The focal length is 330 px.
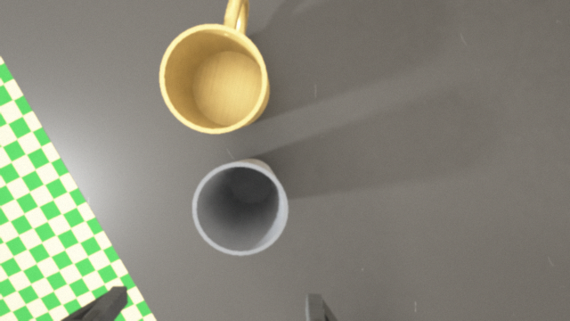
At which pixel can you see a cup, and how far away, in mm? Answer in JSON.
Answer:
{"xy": [240, 208], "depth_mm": 313}

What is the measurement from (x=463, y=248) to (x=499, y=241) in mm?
38

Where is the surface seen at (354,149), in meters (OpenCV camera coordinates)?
(0.069, -0.011, 0.329)

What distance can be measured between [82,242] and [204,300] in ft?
3.230

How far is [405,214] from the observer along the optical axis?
0.339m

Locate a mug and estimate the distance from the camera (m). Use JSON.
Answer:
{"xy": [215, 75], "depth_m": 0.313}

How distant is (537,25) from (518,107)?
3.08 inches

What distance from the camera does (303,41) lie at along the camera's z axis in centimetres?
31.4

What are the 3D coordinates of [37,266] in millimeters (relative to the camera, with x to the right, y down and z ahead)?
(-839, 358, 1124)

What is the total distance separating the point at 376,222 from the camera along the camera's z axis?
0.340 meters

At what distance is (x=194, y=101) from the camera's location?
312 mm

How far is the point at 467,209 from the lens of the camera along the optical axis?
1.115ft

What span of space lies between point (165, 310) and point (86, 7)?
307 mm

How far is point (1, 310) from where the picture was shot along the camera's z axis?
1.142m

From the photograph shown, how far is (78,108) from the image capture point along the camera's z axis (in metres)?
0.318

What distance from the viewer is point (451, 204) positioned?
1.112 ft

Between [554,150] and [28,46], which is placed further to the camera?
[554,150]
